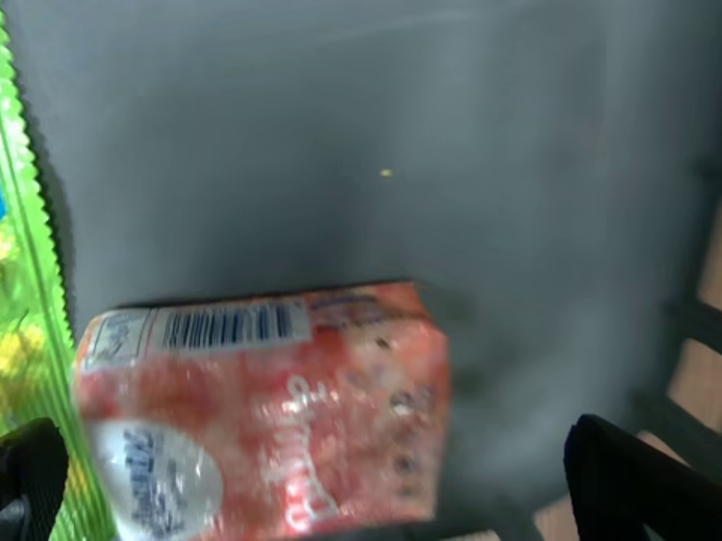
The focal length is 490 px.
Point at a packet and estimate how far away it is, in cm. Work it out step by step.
Pixel: (262, 403)
Endpoints: (88, 435), (449, 399)
Span in the image = sqrt((449 - 88)**2 + (435 - 399)**2) = 363 px
Actual span ~ 7.5 cm
Depth = focal length * actual span / span in the image = 490 * 7.5 / 363 = 10.1 cm
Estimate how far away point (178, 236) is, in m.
0.104
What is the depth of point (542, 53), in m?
0.094
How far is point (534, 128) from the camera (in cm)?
10.1
